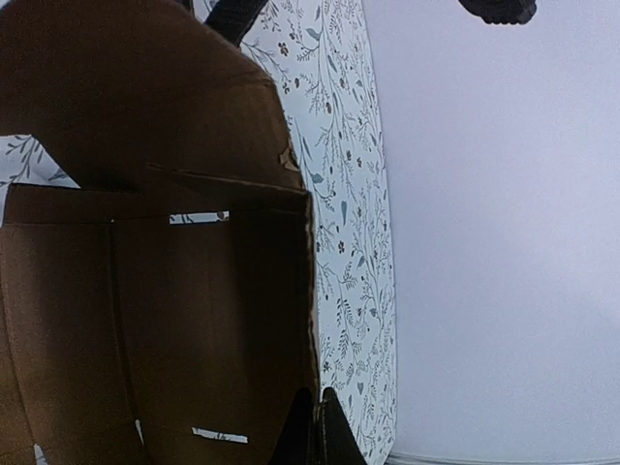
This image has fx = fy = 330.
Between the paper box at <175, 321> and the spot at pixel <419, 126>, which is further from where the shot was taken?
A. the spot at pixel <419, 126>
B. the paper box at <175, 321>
A. the spot at pixel <419, 126>
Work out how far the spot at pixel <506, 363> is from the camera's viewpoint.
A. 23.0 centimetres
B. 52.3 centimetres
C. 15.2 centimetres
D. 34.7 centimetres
B. 52.3 centimetres
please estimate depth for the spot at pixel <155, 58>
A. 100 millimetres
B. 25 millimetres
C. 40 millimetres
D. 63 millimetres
D. 63 millimetres
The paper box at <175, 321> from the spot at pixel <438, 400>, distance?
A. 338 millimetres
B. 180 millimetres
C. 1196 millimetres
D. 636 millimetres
D. 636 millimetres
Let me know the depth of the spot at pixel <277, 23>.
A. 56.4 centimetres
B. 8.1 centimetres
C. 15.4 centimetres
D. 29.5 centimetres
D. 29.5 centimetres
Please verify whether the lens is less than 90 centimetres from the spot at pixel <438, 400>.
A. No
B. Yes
B. Yes
